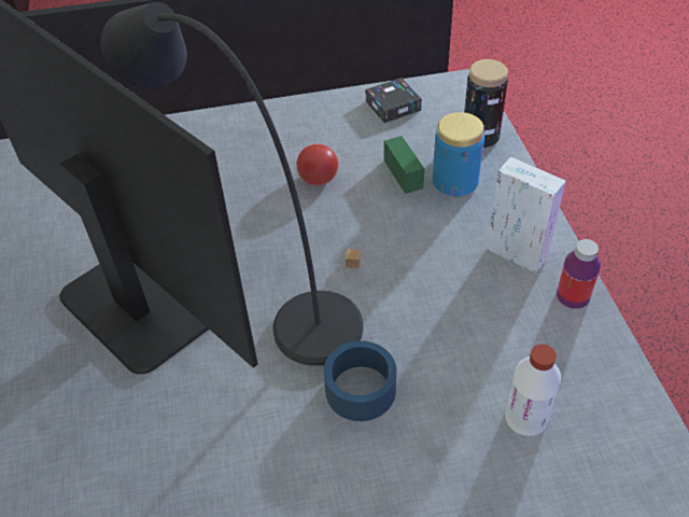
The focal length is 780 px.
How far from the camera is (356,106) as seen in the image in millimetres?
1489

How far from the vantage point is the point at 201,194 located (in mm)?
770

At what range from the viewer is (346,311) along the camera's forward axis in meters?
1.137

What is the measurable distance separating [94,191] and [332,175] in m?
0.455

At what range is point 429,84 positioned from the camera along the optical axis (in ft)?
5.014

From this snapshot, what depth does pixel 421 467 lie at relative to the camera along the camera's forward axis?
38.91 inches

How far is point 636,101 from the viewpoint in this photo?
8.035 feet

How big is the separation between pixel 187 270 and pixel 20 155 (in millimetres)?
438

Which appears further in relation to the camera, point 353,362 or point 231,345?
point 353,362

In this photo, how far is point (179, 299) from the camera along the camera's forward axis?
102.5 cm

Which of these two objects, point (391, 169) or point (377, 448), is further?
point (391, 169)

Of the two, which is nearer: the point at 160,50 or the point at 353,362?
the point at 160,50

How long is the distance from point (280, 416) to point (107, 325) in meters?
0.298

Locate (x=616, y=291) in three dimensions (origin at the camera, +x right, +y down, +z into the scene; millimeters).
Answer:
(681, 82, 1941)

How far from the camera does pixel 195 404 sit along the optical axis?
3.488ft

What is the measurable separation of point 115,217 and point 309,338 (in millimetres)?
309

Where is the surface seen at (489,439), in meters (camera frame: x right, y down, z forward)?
(0.188, 0.236, 1.011)
